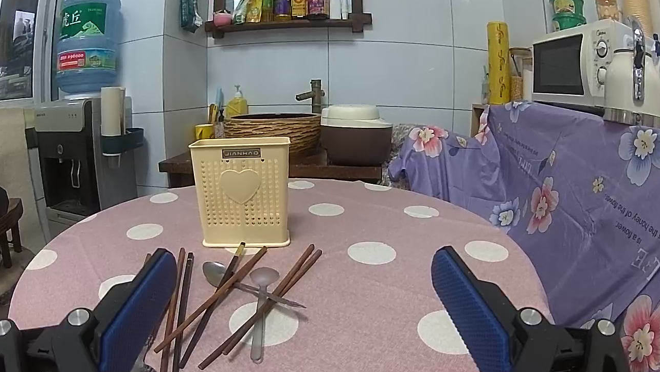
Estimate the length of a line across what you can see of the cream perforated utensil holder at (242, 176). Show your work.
Real size ≈ 12.9 cm
Edge pixels: (197, 192), (287, 191)
Size in pixels = √((287 - 197)² + (192 - 191)²) = 90 px
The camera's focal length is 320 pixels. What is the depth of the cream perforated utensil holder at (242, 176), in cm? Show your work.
Depth = focal length · real size / size in pixels = 320 · 12.9 / 90 = 45.9 cm
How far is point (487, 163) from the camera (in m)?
0.935
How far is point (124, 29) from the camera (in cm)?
106.2
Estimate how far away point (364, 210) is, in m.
0.600
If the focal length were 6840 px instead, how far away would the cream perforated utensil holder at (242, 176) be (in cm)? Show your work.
Depth = focal length · real size / size in pixels = 6840 · 12.9 / 90 = 980.4 cm
